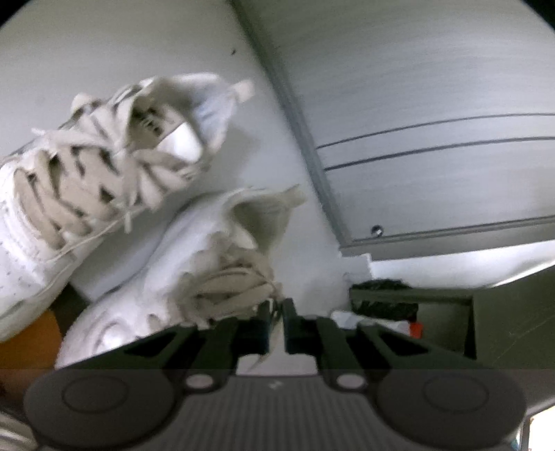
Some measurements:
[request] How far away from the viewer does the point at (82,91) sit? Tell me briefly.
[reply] Depth: 16.2 cm.
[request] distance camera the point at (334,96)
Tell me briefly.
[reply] About 46.1 cm.
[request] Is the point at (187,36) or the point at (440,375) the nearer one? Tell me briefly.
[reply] The point at (440,375).
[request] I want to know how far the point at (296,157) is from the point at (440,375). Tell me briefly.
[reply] About 53.1 cm, straight-line.
